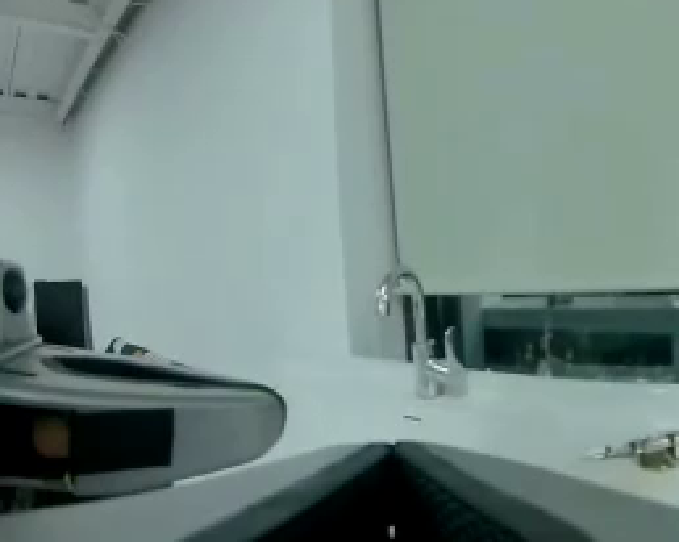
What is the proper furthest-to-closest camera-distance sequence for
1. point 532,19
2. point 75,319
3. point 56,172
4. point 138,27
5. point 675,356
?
point 56,172
point 75,319
point 138,27
point 675,356
point 532,19

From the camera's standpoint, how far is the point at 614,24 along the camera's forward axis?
581 millimetres

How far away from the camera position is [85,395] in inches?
4.55

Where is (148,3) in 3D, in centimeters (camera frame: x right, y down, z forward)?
(-114.1, -148.9, 192.9)

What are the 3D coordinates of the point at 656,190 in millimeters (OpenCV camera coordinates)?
(576, -142, 578)

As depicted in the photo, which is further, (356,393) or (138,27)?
(138,27)

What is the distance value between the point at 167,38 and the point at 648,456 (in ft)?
7.34

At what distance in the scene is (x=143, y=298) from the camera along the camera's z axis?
6.493 feet

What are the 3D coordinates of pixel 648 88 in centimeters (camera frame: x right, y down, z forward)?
(57.0, -34.1, 55.9)

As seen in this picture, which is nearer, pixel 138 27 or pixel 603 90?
pixel 603 90

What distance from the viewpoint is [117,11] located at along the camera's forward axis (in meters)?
2.01

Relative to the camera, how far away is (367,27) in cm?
98.7

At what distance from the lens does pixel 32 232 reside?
3.29 m

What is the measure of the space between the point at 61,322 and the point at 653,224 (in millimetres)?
3543

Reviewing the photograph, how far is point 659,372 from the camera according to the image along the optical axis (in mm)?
1013

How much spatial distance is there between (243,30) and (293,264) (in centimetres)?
82.0

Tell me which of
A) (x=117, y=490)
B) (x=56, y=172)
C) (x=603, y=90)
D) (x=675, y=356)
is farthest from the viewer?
(x=56, y=172)

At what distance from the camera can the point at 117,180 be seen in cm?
224.7

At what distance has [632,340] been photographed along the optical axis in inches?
42.49

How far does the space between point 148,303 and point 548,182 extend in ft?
6.08

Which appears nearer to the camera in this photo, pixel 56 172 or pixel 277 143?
pixel 277 143

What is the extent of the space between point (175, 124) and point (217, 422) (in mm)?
1731

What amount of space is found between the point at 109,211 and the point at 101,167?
1.341 feet
